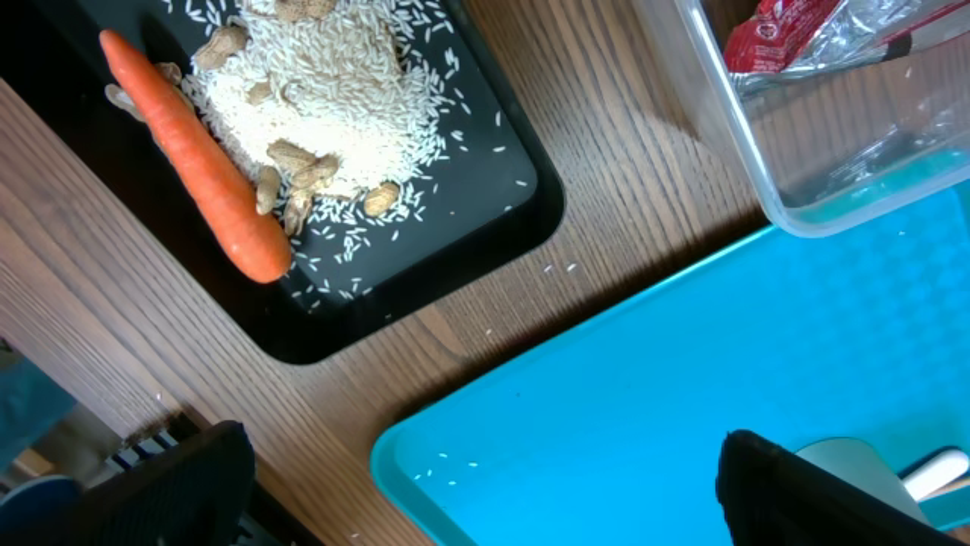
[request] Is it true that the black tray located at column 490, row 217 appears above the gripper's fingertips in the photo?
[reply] yes
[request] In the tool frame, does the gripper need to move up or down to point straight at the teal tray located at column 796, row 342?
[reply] down
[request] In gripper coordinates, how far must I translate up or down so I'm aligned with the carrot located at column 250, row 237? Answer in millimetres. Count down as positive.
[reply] 23
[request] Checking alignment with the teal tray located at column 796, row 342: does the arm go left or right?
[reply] right
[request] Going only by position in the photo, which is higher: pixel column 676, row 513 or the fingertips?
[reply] the fingertips
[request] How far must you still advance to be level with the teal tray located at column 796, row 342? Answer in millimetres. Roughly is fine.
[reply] 190
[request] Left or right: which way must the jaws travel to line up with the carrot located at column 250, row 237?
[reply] left
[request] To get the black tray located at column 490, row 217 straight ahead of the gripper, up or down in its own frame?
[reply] down
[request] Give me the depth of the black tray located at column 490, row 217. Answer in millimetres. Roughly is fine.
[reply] 278
